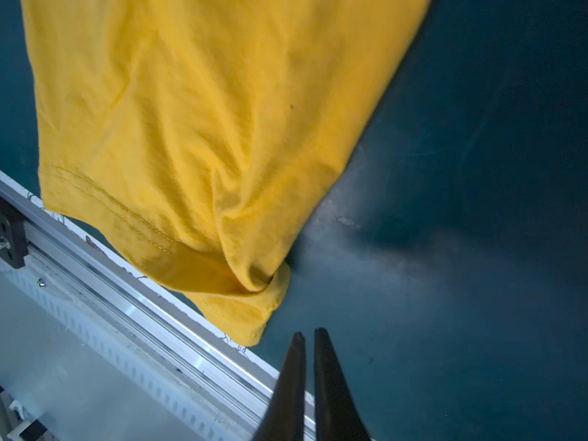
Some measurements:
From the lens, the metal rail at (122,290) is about 9.0 inches away.
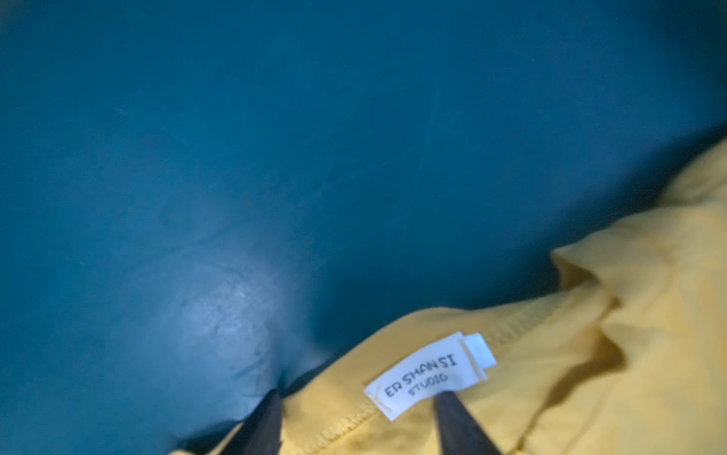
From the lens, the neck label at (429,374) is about 3.3 inches away.
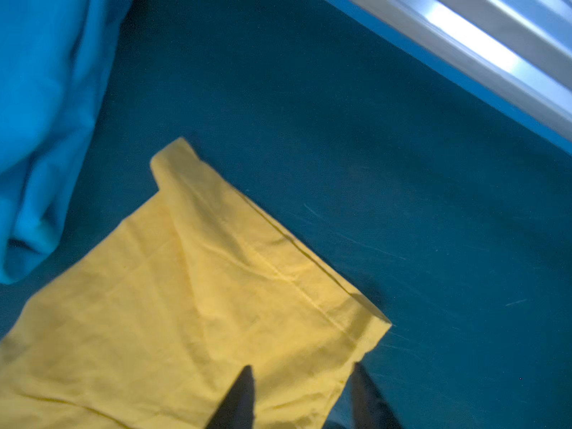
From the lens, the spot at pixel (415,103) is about 7.2 inches away.
